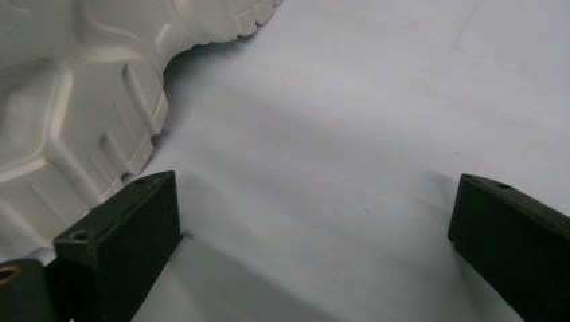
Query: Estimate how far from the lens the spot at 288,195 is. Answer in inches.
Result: It's 4.7 in away.
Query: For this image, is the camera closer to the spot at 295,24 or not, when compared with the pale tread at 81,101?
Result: nope
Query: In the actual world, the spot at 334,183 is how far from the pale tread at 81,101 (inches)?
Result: They're about 3.8 in apart.
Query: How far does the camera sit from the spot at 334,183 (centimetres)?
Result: Maybe 12.0 cm.
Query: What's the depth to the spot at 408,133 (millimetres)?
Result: Approximately 125 mm.
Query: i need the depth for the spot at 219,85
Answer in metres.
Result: Depth: 0.140 m.
